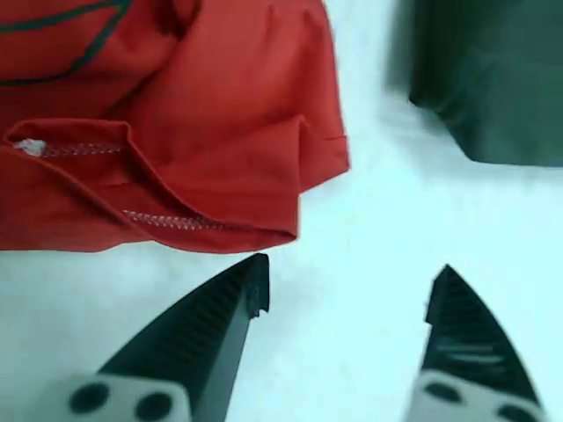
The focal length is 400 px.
- Who's closer to the camera, the point at <310, 329> or the point at <236, 138>?
- I'd say the point at <236, 138>.
- what is distance of the point at <302, 323> to the camera
(in inches)
- The camera is 7.2 in from the point at <302, 323>.
- Which is nearest the camera out of the point at <445, 288> and the point at <463, 383>?
- The point at <463, 383> is closest.
- Between the point at <463, 383> and the point at <445, 288>, how far is it in inches?
- Roughly 1.6 in.
